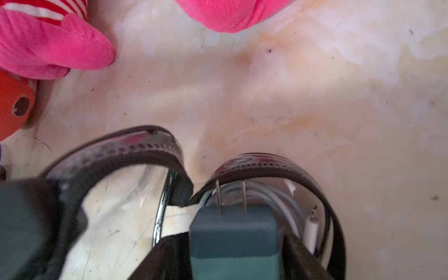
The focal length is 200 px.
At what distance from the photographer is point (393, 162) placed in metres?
0.098

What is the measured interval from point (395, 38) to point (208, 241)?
0.134 metres

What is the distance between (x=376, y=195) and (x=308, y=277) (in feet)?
0.210

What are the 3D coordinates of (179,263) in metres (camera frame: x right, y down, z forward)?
(-0.020, 0.052, 0.088)

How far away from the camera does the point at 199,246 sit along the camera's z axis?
8.0 cm

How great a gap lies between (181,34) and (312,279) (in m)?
0.172

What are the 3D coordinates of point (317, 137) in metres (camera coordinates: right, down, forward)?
(0.055, -0.001, 0.114)

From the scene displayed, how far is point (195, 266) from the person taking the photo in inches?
3.15

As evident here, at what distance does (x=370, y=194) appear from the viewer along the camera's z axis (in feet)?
0.330

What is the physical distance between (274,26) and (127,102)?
0.456 feet

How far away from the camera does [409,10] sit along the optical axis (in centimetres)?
10.1

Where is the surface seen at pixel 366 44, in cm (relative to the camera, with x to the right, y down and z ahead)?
(7.9, -5.0, 10.8)

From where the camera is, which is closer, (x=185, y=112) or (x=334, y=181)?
(x=334, y=181)

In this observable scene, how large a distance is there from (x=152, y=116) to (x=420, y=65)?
17.6cm

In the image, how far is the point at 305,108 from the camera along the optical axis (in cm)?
11.8

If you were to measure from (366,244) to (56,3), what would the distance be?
26.6 centimetres

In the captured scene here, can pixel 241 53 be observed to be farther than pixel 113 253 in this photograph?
No

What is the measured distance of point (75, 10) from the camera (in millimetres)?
178

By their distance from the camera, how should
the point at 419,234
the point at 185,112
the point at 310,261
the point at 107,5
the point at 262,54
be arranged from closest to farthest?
the point at 310,261 → the point at 419,234 → the point at 262,54 → the point at 185,112 → the point at 107,5

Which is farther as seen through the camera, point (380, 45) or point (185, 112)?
point (185, 112)

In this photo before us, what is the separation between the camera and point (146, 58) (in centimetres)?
17.8

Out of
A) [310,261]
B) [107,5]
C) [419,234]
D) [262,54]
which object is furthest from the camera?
[107,5]

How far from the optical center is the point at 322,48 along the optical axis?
0.117 m
